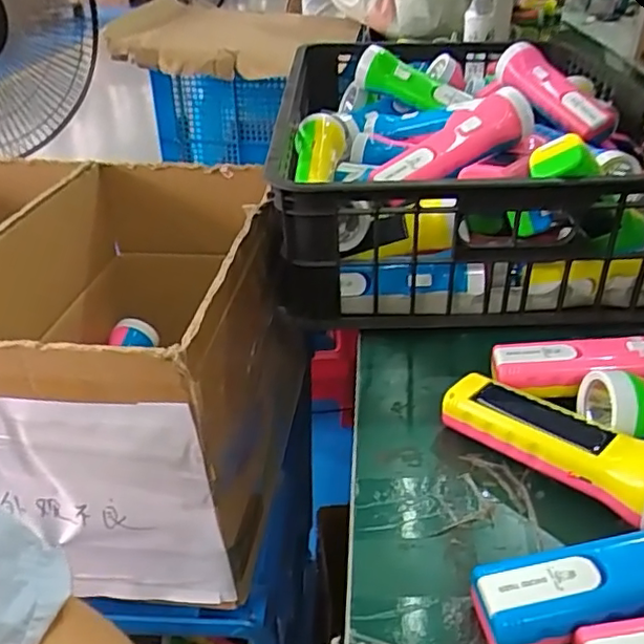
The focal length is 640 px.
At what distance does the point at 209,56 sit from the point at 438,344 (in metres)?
1.00

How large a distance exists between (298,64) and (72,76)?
45.4 cm

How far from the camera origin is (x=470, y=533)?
0.37 meters

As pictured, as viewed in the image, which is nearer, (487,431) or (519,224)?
(487,431)

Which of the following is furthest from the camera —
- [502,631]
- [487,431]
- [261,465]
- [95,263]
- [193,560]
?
[95,263]

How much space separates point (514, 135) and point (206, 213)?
33.7 cm

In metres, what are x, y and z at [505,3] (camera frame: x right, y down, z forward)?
(0.396, -0.685, 1.395)

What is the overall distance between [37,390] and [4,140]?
71.0 cm

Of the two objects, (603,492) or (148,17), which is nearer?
(603,492)

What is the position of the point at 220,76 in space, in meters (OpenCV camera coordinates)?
(-0.212, -0.517, 1.382)

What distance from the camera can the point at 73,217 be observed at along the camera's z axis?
0.70 m

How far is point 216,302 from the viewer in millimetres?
457

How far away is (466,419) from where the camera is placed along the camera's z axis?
427mm

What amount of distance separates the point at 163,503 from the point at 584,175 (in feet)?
1.29

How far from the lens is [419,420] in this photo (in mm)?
463

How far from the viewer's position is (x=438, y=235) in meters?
0.56

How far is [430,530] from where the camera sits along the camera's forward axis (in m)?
0.38

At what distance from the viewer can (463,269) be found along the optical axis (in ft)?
1.76

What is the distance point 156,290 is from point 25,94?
1.549 ft

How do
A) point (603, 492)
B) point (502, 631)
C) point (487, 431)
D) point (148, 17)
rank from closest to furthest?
point (502, 631), point (603, 492), point (487, 431), point (148, 17)

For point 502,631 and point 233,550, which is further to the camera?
point 233,550

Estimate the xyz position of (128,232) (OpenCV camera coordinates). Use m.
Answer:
(-0.222, -0.102, 0.749)

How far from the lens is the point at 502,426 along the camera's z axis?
0.41 metres
